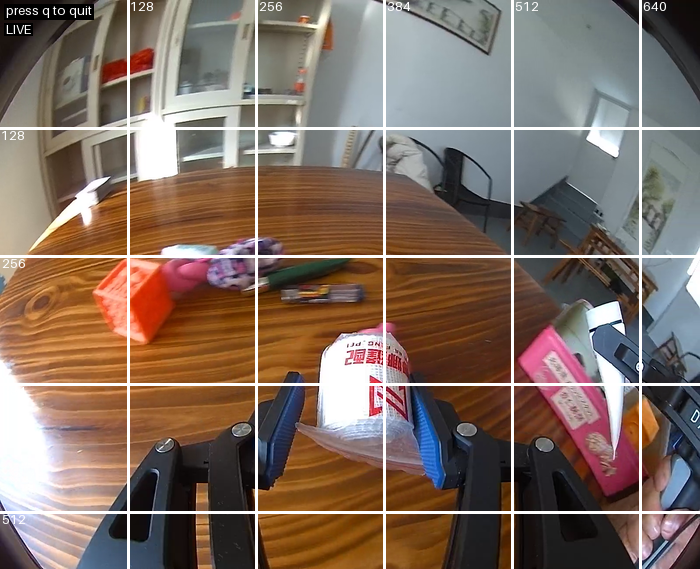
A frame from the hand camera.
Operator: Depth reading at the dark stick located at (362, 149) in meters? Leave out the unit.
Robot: 1.691
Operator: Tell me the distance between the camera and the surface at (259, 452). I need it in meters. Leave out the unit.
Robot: 0.067
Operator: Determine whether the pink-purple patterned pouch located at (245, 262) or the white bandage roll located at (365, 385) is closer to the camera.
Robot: white bandage roll
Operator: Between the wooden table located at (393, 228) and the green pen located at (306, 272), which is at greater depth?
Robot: wooden table
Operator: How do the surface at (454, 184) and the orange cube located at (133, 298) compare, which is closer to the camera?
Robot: orange cube located at (133, 298)
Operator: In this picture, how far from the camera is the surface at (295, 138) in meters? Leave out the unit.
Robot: 1.383
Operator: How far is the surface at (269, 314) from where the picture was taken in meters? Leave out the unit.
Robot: 0.251
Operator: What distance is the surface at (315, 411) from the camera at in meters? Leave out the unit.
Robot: 0.192
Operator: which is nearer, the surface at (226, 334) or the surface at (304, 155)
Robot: surface at (226, 334)
